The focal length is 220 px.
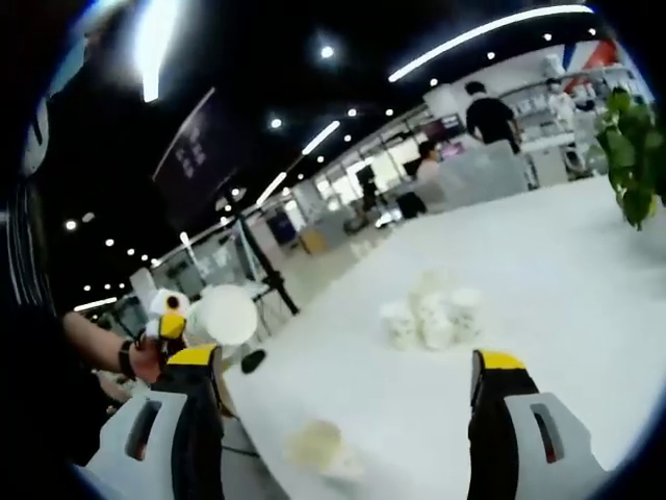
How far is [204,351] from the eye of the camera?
3.29 inches

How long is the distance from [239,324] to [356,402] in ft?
0.844

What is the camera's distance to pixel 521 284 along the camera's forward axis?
0.336 m

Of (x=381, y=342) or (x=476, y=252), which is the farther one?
(x=476, y=252)

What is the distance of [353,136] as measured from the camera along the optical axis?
5.017 metres

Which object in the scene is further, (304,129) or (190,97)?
(304,129)

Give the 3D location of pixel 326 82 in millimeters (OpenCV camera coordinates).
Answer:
(-292, -2736, 2753)

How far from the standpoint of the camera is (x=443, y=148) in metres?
2.554

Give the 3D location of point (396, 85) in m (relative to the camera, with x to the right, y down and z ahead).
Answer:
(1.074, -3.435, 3.472)

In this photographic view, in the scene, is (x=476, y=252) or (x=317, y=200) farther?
(x=317, y=200)

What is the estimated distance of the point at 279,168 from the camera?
4877 millimetres

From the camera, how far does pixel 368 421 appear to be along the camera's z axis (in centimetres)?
25.7

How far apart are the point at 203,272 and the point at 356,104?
17.062ft

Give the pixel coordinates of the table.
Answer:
[562, 250]

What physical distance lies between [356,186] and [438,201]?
336.3 cm

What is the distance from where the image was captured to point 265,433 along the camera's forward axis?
0.289 meters

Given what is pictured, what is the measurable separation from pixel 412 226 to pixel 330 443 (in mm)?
1109

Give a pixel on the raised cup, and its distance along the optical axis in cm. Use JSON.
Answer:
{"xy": [225, 316], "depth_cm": 15.6}

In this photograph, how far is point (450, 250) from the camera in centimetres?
65.6
